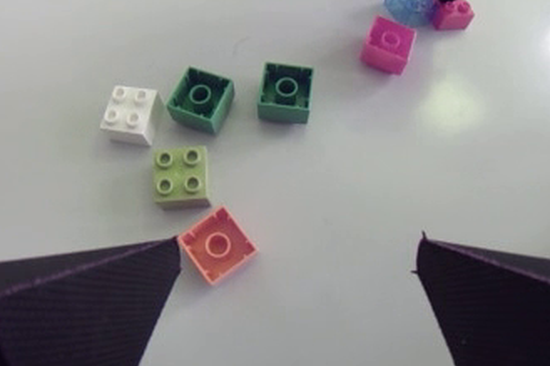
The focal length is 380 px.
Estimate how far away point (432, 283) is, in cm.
9.5
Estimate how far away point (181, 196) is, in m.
0.20
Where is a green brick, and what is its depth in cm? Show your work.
Location: (288, 79)
Opposite edges: (261, 91), (309, 96)
Span in pixels = sqrt((309 - 261)^2 + (96 - 91)^2) = 48 px
Real span ≈ 3.1 cm
Depth = focal length * real span / span in pixels = 380 * 3.1 / 48 = 24.5 cm
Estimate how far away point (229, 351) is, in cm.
18.8
